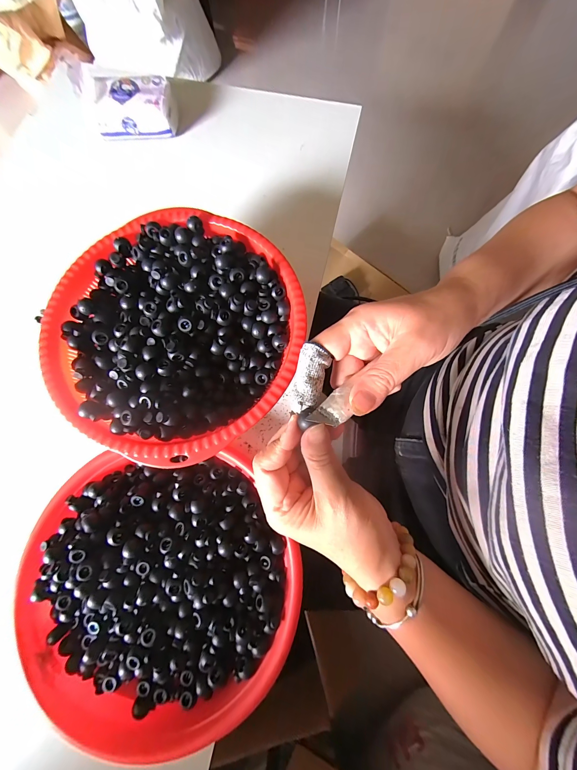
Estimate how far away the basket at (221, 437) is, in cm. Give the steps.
Edges: (39, 333), (307, 333)
True size ≈ 27.0 cm
Apparent size = 307 - 39 = 268 px
Focal length ≈ 280 px
Distance = focal length * true size / apparent size = 280 * 27.0 / 268 = 28.2 cm
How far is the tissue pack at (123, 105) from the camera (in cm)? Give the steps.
Edges: (83, 101), (175, 101)
True size ≈ 13.2 cm
Apparent size = 175 - 83 = 92 px
Distance = focal length * true size / apparent size = 280 * 13.2 / 92 = 40.2 cm
